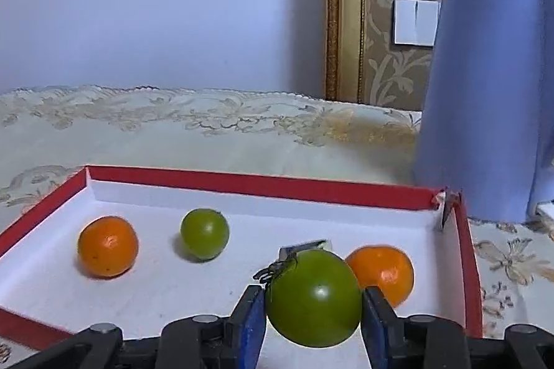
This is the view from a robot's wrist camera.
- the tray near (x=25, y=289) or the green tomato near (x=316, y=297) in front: The green tomato
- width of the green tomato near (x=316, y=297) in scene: 28 millimeters
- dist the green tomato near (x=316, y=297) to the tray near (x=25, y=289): 257 millimeters
